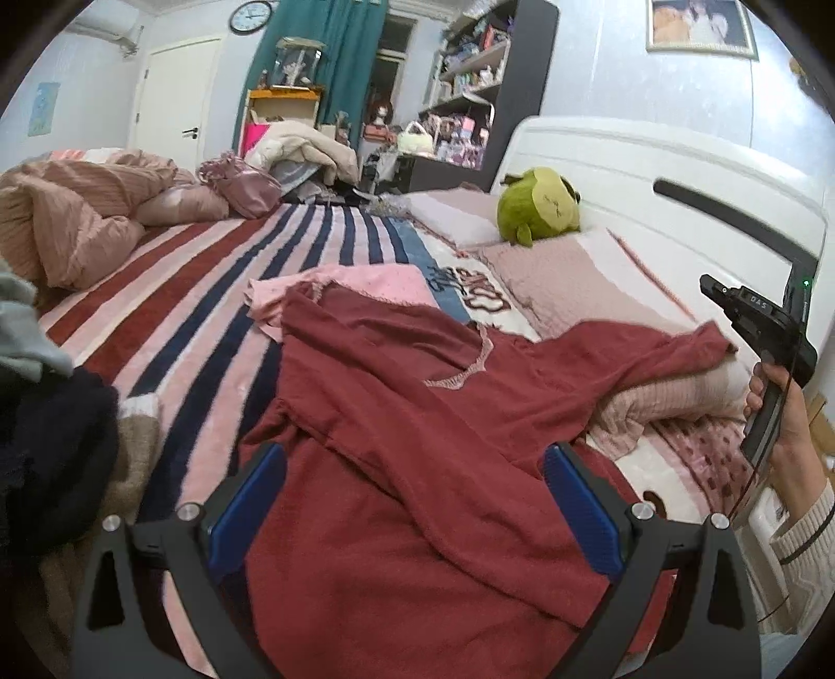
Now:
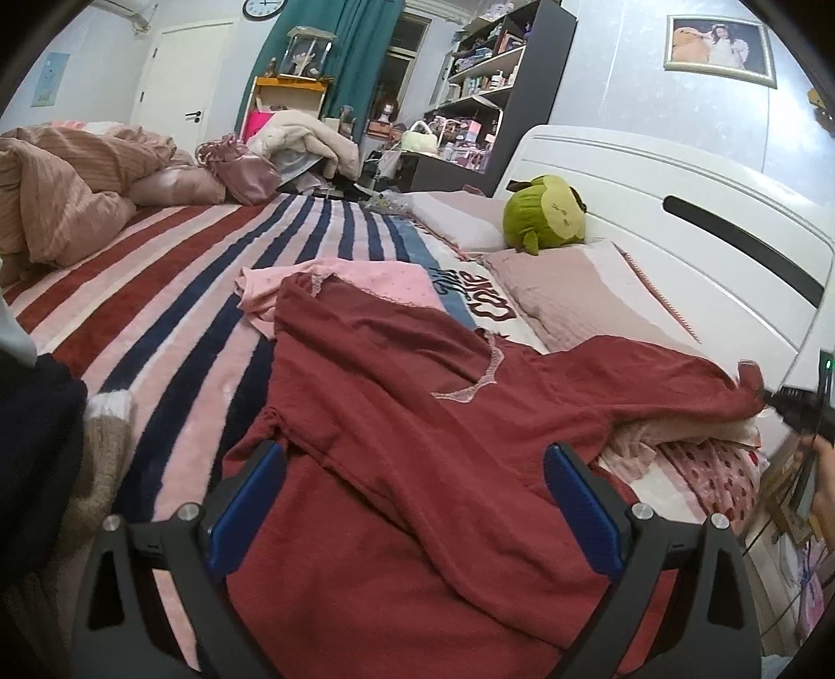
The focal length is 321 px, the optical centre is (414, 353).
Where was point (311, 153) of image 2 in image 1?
[310, 162]
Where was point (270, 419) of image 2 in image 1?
[279, 408]
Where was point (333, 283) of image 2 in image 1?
[333, 288]
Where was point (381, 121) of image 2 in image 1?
[376, 124]
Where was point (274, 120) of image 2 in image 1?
[271, 132]
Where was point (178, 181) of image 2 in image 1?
[182, 200]
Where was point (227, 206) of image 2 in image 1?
[232, 221]
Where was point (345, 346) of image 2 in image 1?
[343, 343]
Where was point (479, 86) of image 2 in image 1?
[469, 83]
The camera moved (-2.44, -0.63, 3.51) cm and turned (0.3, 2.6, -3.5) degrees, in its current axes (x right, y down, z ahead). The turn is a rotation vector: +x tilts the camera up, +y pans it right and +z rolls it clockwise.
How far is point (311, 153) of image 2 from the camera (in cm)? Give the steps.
In image 1: (310, 162)
Lens distortion: too large to triangulate
Depth ≈ 142.0 cm
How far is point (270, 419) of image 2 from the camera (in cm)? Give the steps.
In image 1: (279, 408)
Lens distortion: too large to triangulate
Depth ≈ 20.5 cm
